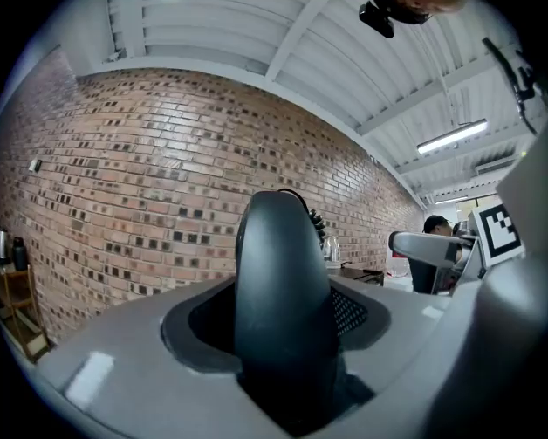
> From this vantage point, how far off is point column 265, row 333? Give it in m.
I'd say 0.065m.
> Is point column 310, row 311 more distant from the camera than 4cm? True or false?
true
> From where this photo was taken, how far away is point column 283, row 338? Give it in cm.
Its depth is about 6.5cm.
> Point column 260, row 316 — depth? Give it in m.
Point column 260, row 316 sits about 0.071m away.
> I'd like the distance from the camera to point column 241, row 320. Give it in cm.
Point column 241, row 320 sits about 6.9cm away.
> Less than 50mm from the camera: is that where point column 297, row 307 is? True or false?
false
